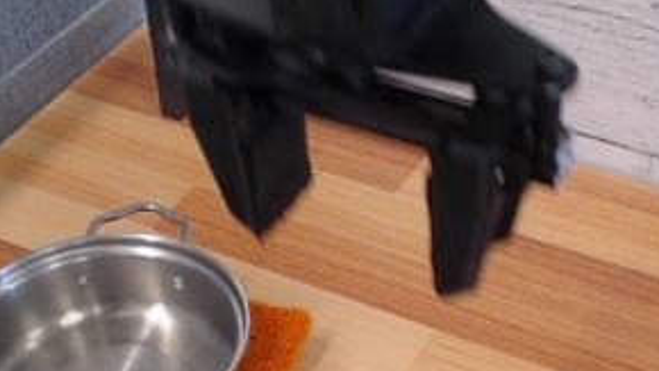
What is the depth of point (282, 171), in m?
0.348
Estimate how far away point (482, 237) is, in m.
0.310
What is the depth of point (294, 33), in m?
0.292
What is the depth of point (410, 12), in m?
0.288
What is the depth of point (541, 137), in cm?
29.4
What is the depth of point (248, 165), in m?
0.330
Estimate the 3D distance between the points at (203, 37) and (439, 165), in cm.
6.5
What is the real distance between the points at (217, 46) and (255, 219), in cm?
4.7
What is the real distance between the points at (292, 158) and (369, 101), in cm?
4.8
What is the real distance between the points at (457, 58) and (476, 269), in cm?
5.3
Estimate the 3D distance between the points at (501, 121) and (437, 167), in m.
0.017
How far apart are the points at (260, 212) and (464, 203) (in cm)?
6.5
